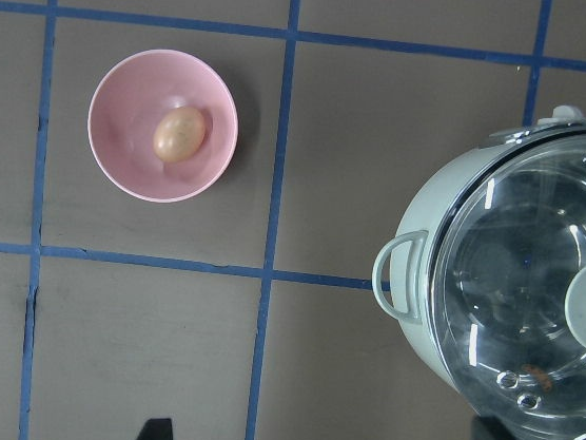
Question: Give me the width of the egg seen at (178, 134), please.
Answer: 1.7 in.

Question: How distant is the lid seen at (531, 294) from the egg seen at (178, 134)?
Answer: 14.1 in.

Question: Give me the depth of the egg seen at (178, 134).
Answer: 18.0 in.

